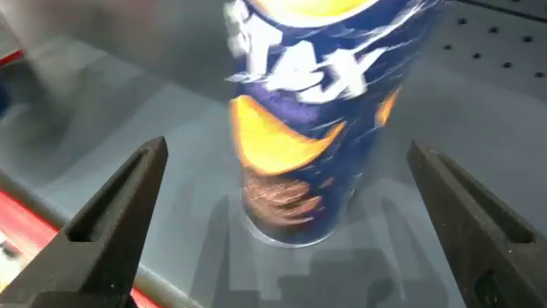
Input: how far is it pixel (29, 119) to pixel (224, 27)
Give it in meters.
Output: 0.213 m
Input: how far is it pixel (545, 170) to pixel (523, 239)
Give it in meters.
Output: 0.233 m
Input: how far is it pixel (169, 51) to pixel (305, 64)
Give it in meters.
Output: 0.266 m
